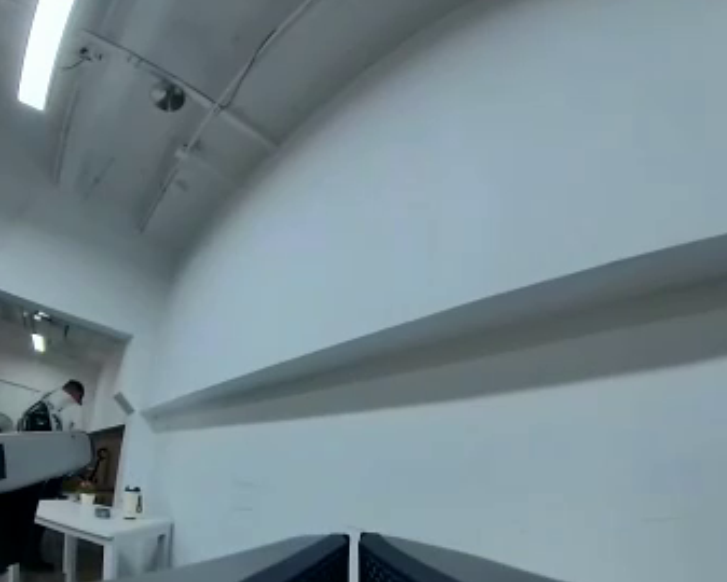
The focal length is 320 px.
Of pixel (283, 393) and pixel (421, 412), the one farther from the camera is pixel (283, 393).
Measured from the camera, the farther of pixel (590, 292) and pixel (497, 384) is pixel (497, 384).
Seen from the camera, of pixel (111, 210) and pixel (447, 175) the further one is pixel (111, 210).
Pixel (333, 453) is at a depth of 897 millimetres.
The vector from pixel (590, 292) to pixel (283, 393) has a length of 1046 millimetres.
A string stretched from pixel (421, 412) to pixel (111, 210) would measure 3283 millimetres.
